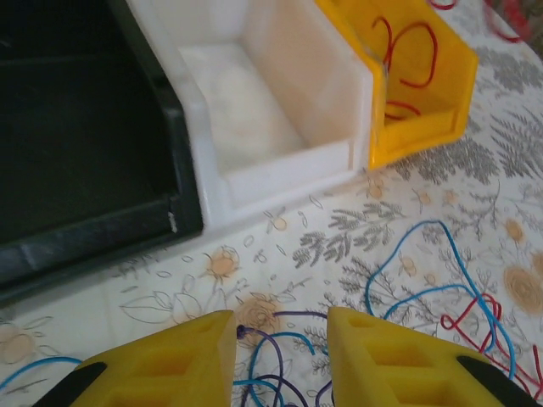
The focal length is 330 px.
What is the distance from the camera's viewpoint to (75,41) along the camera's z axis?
22.5 centimetres

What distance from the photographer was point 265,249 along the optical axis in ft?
0.69

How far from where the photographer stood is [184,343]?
7.2 centimetres

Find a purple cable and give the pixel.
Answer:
[277, 344]

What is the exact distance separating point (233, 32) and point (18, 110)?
174 millimetres

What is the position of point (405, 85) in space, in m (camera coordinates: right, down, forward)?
(0.123, -0.111, 0.306)

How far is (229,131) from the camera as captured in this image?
245mm

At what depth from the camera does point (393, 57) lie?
0.31 meters

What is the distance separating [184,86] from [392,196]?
0.609ft

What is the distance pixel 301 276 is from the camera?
0.21 meters

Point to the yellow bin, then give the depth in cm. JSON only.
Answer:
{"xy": [424, 119], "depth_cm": 25.2}

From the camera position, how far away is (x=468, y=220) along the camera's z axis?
0.919ft

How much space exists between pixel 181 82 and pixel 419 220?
0.21 meters

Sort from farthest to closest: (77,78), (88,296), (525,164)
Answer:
(525,164) > (77,78) > (88,296)

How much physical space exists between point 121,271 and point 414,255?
198 millimetres

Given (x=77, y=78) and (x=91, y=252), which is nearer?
(x=91, y=252)

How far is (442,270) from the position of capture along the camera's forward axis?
0.25 meters

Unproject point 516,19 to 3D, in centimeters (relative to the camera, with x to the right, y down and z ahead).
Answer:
(40.3, -30.9, 54.7)

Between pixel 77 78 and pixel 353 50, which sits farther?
pixel 77 78
